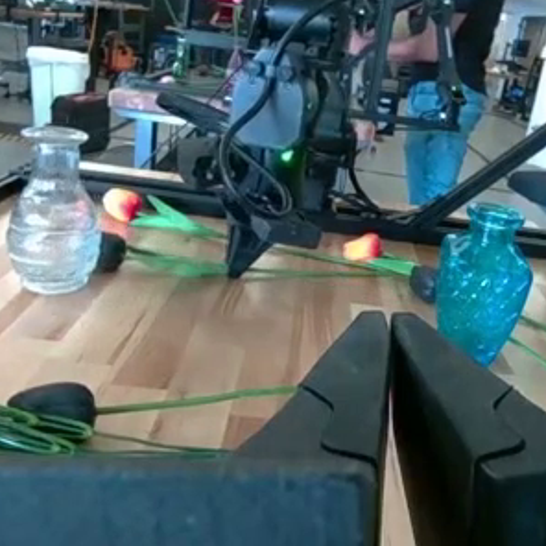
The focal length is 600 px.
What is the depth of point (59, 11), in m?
4.727
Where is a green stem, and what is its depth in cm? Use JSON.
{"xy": [192, 401], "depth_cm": 39.5}
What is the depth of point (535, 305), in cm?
64.1
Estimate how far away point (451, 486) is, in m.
0.069
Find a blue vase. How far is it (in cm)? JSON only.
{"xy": [484, 279], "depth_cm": 44.8}
